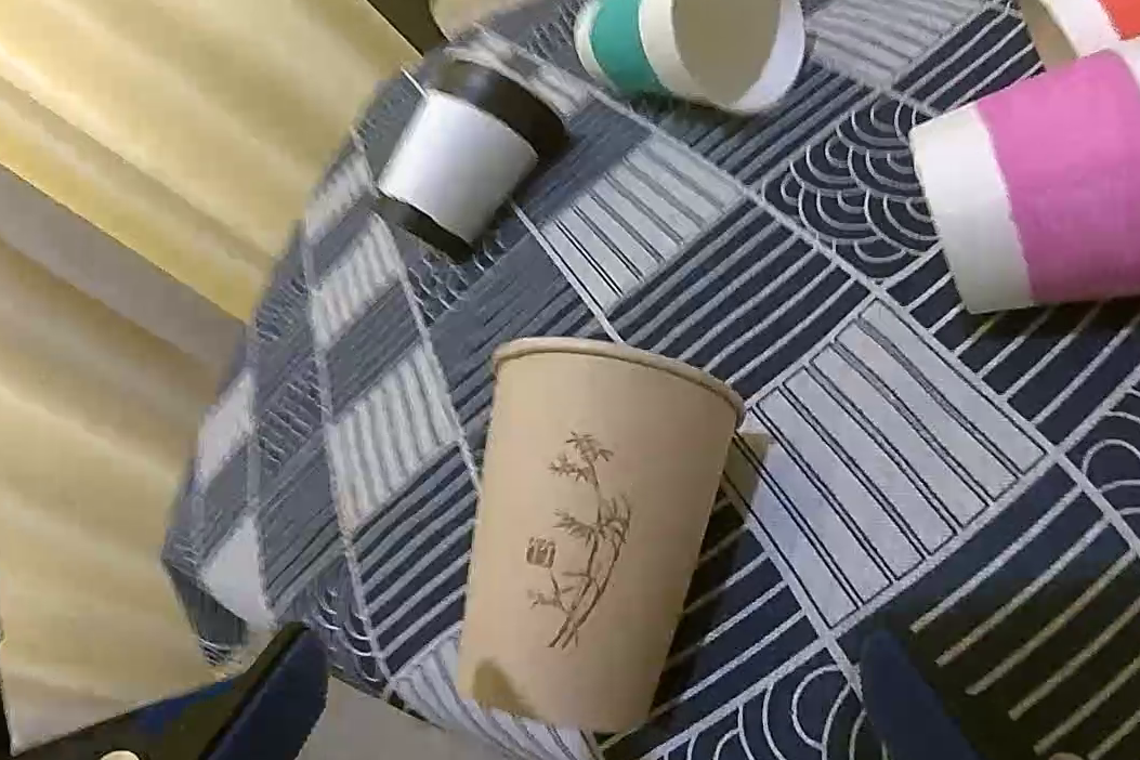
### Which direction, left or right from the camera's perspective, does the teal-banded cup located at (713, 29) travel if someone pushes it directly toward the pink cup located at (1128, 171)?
Right.

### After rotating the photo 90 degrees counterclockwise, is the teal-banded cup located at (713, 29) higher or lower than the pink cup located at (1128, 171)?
Lower.

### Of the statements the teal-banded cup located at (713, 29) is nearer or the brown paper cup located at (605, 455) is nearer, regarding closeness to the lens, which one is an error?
The teal-banded cup is nearer.

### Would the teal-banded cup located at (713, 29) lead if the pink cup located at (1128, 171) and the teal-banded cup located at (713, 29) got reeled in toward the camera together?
No.

